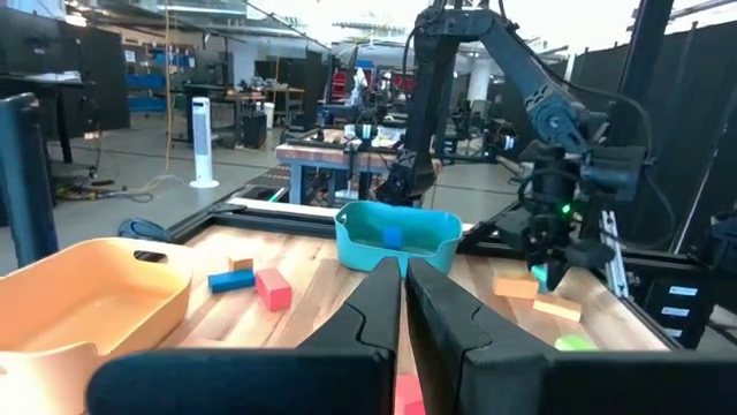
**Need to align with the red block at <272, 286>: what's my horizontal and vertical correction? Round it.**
left: 14 cm; down: 20 cm

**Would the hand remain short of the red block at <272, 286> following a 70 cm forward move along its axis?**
no

